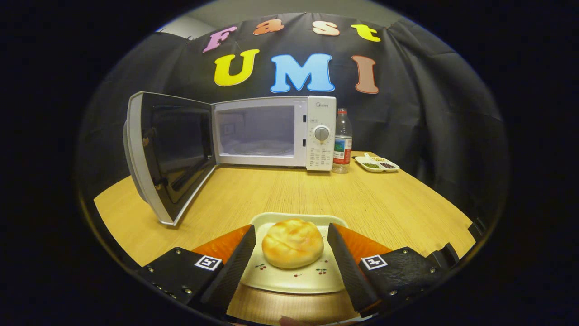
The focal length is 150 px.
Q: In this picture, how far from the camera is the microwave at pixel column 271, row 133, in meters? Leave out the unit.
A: 0.448
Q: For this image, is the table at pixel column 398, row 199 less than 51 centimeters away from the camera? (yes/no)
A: Yes
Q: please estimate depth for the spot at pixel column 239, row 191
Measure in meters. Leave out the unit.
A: 0.337
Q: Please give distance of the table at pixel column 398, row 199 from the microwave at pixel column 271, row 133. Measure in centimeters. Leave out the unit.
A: 41.9
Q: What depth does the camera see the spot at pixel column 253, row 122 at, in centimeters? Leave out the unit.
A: 43.0
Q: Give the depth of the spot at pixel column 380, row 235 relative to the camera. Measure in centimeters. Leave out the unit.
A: 19.0
